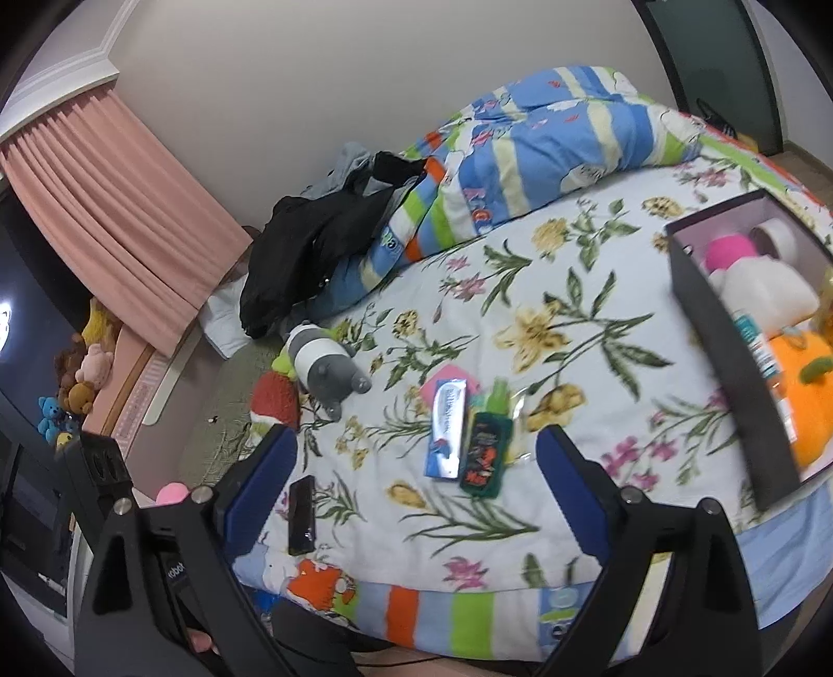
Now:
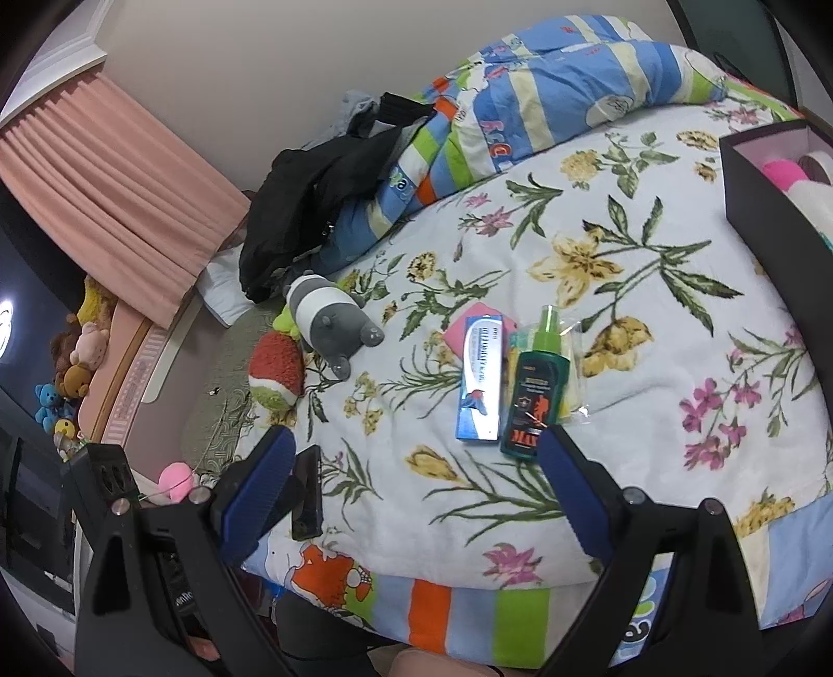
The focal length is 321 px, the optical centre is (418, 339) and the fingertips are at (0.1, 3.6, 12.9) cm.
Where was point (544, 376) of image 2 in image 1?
[493, 432]
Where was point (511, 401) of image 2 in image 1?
[467, 449]
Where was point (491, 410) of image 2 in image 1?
[453, 455]
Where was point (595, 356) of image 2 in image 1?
[538, 415]
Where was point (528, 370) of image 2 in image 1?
[481, 426]
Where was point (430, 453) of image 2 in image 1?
[405, 486]
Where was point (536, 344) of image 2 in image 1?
[488, 406]
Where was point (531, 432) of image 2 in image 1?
[481, 474]
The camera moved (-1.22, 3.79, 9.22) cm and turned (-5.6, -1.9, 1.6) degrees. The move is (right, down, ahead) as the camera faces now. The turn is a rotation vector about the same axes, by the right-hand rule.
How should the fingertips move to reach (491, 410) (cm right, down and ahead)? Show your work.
In image 1: (453, 455)
Lens distortion: small
Without the rotation = (453, 455) rotated by (5.6, 1.9, -1.6) degrees = (465, 420)
Shift in x = 465 - 491 = -26 px
Pixels from centre = 465 - 418 = 47 px
Depth = (focal length × move right - pixels from centre × move ahead) / shift = (321 × (-1.22) - 47 × 9.22) / (-26) = (-391.62 - 433.34) / (-26) = -824.96 / (-26) = 31.7 cm
Right of the camera ≈ 7.5 cm
Down from the camera ≈ 7.3 cm
Offset = (right, down, depth) - fingertips = (7.5, 7.3, 31.7) - (0.1, 3.6, 12.9) = (7.4, 3.7, 18.8) cm
Between the fingers? no
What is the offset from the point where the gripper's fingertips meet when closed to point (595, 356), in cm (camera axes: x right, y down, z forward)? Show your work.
In image 1: (538, 415)
Lens distortion: too large to triangulate
Depth ≈ 28.9 cm
Right of the camera ≈ 17.9 cm
Down from the camera ≈ 1.8 cm
Offset = (right, down, depth) - fingertips = (17.9, 1.8, 28.9) - (0.1, 3.6, 12.9) = (17.8, -1.8, 16.0) cm
Between the fingers? no
